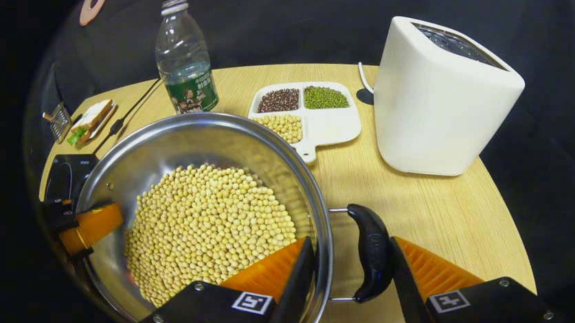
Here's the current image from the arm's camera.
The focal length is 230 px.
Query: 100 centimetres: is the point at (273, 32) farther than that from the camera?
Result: no
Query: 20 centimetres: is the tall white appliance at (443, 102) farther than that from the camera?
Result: no
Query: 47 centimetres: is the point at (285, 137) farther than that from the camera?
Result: no
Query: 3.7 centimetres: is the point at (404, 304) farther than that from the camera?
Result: yes
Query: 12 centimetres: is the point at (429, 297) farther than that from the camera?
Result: no
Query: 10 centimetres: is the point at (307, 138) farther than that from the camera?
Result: yes
